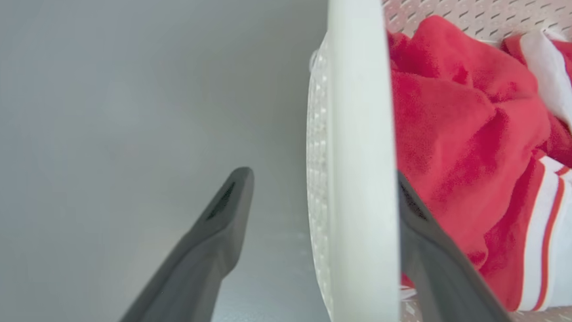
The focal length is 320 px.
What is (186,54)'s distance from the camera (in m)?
0.217

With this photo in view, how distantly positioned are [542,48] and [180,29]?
21.5cm

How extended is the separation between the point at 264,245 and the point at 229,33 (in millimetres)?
141

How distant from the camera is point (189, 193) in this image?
0.215m

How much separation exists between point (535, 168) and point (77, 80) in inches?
10.41

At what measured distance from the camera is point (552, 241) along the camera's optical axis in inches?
5.18

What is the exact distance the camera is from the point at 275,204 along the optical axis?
0.204 m

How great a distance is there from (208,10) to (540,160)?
20.9 cm

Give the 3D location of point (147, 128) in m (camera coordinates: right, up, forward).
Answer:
(-0.092, 0.022, 0.218)

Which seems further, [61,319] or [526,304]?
[61,319]

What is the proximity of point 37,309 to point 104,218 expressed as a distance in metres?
0.074

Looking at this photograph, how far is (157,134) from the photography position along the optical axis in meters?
0.218

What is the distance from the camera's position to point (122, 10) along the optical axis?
0.214 metres

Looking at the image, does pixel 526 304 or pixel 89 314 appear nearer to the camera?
pixel 526 304

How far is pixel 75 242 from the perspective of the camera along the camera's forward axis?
0.211 metres

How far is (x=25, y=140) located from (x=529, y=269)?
29.1 cm

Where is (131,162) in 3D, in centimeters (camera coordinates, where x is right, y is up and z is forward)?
(-10.1, -0.1, 21.5)

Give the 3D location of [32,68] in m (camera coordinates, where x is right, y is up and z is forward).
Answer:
(-0.164, 0.060, 0.209)

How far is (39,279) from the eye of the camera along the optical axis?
0.688ft

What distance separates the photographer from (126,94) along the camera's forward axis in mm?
217
